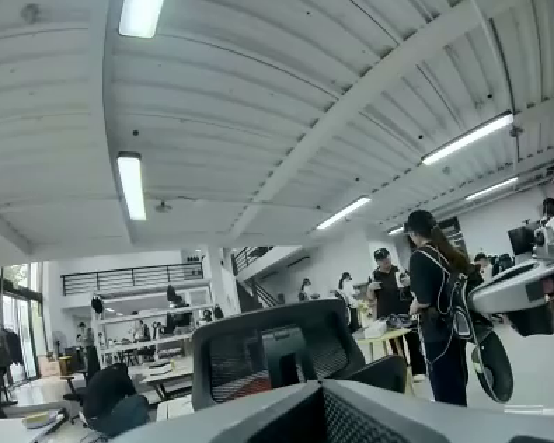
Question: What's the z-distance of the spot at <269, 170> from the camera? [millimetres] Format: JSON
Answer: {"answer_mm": 2817}

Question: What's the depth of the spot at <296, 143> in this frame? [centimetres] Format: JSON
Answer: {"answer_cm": 242.0}

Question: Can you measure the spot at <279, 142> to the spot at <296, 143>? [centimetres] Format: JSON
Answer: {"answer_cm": 19.8}

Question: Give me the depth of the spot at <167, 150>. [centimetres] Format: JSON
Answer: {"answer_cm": 214.0}

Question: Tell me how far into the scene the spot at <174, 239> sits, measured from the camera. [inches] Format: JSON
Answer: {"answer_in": 151.6}

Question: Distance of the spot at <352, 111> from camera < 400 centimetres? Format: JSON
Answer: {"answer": true}

